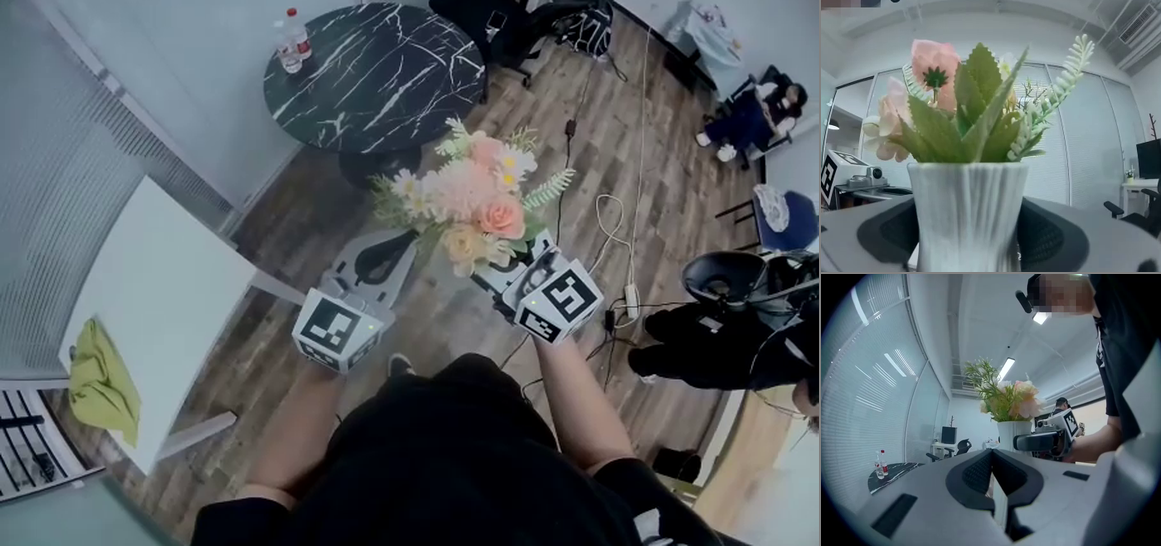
Question: Could you estimate how far the spot at (1046, 59) is from the camera? Round it.
Answer: The distance between the lens and the spot at (1046, 59) is 1.5 m.

Question: Is the spot at (867, 105) more distant from the camera than 0.58 m?
Answer: yes

Question: camera to the spot at (1066, 114) distance pls
Round it.
Answer: The picture puts the spot at (1066, 114) at a depth of 1.4 m.

Question: Does the spot at (941, 22) or the spot at (1036, 169) sit farther from the camera?
Answer: Comparing the spot at (1036, 169) and the spot at (941, 22), the more distant object is the spot at (941, 22).

Question: How far back from the lens is the spot at (1076, 131)? Round it.
Answer: Relative to the camera, the spot at (1076, 131) sits at a depth of 1.3 m.

Question: Please compute the straight-line distance between the spot at (1036, 169) and the spot at (1046, 59). Round it.
Answer: The spot at (1046, 59) lies at a distance from the spot at (1036, 169) of about 1.4 m.

Question: From this vantage point, how far off is the spot at (951, 23)? Round it.
Answer: The spot at (951, 23) lies at roughly 1.5 m from the camera.

